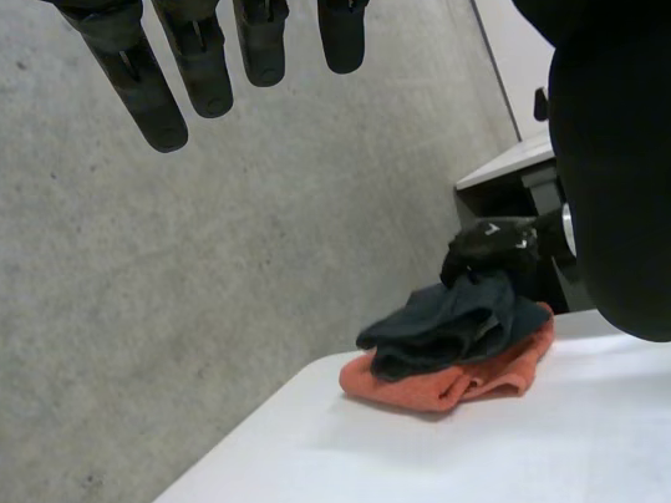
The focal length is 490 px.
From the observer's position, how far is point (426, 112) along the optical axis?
5.502 feet

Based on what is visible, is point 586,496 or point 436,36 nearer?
point 586,496

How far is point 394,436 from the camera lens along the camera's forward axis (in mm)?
550

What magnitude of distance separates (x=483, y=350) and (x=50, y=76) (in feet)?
2.222

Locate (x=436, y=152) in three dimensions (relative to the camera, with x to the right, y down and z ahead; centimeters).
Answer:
(34.7, -33.9, 166.7)

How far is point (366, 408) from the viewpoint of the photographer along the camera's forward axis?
643 millimetres

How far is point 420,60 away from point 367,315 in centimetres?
104.8

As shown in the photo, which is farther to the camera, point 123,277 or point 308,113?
point 308,113

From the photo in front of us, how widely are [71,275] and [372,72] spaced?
1.057 m

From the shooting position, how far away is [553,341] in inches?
23.82

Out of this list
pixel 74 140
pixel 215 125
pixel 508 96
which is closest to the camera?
pixel 74 140

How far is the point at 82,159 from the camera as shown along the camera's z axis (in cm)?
69.6

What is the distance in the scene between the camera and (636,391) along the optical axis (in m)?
0.447

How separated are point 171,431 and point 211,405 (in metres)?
0.075

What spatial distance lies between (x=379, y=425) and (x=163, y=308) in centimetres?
36.6

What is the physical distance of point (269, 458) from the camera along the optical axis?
2.054 ft

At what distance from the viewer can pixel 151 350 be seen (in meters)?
0.707

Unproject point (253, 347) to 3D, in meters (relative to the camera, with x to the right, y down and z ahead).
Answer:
(-0.141, 0.167, 0.851)

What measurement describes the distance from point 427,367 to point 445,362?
24 millimetres

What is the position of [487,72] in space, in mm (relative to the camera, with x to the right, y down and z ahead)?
(751, -882, 2385)

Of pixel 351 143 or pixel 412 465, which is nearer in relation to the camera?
pixel 412 465

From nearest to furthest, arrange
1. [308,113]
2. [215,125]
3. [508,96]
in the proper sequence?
[215,125], [308,113], [508,96]

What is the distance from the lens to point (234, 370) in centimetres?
80.9
